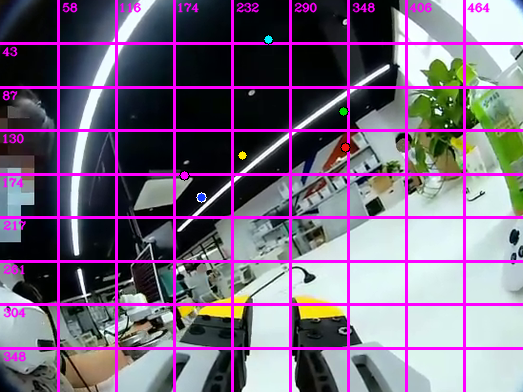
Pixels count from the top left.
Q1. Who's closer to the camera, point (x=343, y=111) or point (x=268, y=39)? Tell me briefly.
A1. Looks like point (x=268, y=39).

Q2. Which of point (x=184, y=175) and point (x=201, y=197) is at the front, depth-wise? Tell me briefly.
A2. Should be point (x=184, y=175).

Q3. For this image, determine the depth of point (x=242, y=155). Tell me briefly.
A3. It's roughly 4.14 m from the lens.

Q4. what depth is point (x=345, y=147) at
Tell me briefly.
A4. It's roughly 4.75 m from the lens.

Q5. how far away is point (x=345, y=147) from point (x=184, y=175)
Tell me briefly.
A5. Approximately 3.88 m.

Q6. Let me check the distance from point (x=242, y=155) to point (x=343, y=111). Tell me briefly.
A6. They're about 2.58 m apart.

